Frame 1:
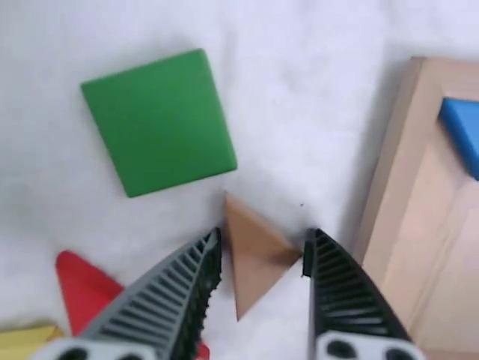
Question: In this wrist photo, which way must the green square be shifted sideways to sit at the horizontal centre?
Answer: right

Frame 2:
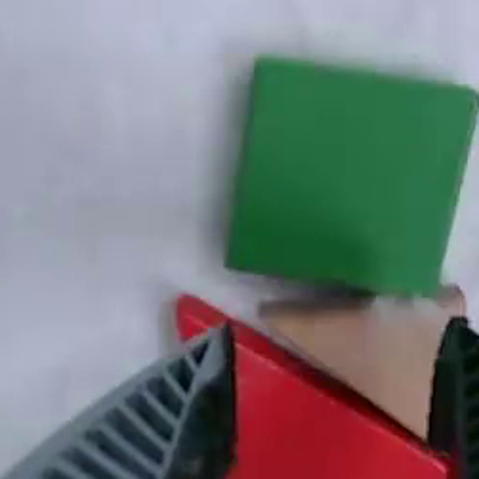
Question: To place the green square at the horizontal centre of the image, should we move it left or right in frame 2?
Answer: left

